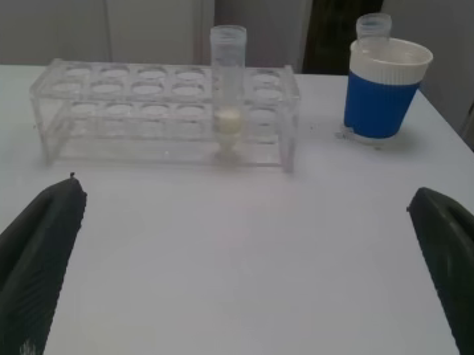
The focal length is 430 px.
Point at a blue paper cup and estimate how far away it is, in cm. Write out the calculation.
Pixel: (389, 70)
Edges: (383, 139), (393, 39)
Apparent span = sqrt((393 - 383)**2 + (139 - 39)**2) = 100 px
True span ~ 9.9 cm
Distance = focal length * true span / apparent span = 430 * 9.9 / 100 = 42.6 cm
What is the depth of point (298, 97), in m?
0.37
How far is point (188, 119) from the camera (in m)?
0.38
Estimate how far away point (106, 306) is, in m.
0.29
